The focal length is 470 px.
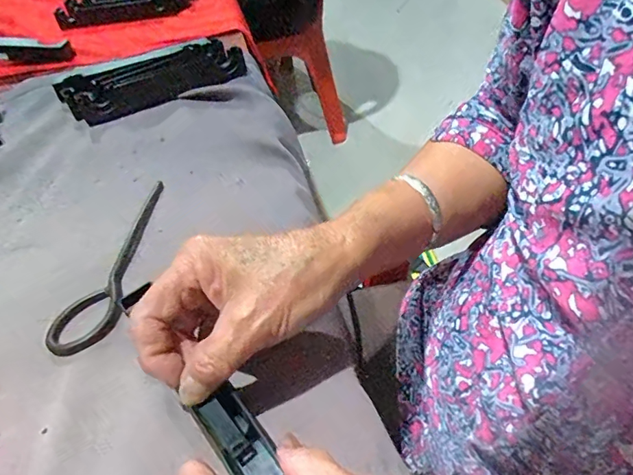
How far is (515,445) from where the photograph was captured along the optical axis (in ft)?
0.766

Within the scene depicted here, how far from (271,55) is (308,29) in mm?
161

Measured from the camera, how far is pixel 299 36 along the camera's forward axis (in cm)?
126.6

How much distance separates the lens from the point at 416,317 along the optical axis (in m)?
0.408

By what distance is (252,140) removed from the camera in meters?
0.465

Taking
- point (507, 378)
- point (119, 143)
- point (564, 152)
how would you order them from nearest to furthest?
1. point (564, 152)
2. point (507, 378)
3. point (119, 143)

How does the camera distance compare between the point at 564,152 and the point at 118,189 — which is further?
the point at 118,189

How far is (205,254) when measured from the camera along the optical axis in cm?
24.2

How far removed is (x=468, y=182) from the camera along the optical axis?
1.049ft

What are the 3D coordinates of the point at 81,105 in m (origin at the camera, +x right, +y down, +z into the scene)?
(-0.263, -0.148, 0.522)

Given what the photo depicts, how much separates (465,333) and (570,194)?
125 mm

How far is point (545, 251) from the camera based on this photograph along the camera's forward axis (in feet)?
0.774

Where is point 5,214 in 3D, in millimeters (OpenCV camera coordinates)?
(-280, -21, 419)

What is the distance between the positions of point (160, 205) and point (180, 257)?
7.10 inches

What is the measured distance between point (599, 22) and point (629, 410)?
0.528 feet

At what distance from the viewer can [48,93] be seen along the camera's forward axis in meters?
0.575

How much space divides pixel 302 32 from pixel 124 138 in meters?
0.908

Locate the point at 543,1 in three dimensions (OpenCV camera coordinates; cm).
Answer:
(11.7, -12.2, 24.1)

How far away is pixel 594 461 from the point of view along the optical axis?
0.201 metres

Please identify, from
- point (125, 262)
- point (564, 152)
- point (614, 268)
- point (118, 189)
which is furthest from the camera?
point (118, 189)

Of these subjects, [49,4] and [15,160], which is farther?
[49,4]

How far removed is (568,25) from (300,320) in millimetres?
184

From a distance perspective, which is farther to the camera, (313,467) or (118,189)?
(118,189)
